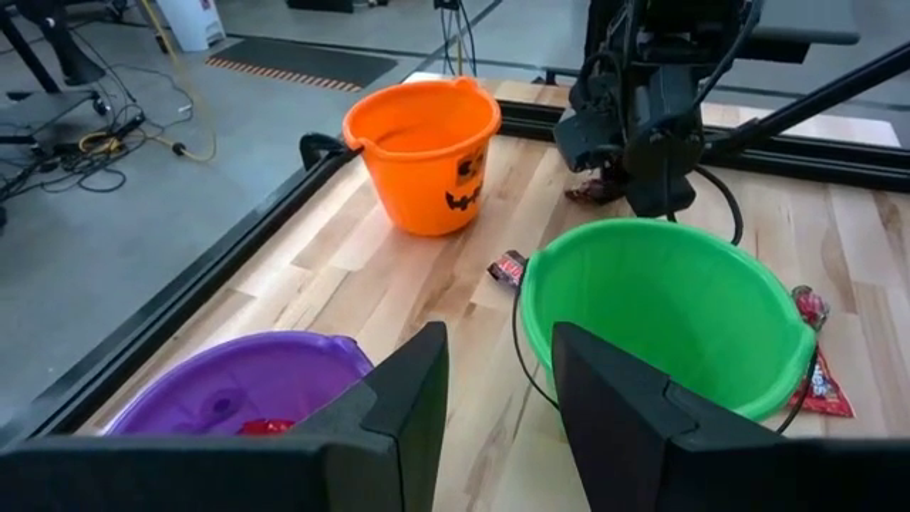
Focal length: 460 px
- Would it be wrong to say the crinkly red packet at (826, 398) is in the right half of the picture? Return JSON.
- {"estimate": "no"}
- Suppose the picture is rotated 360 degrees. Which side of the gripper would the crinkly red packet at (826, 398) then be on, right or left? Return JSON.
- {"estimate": "right"}
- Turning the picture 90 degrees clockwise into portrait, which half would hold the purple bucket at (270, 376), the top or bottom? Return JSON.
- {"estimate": "top"}
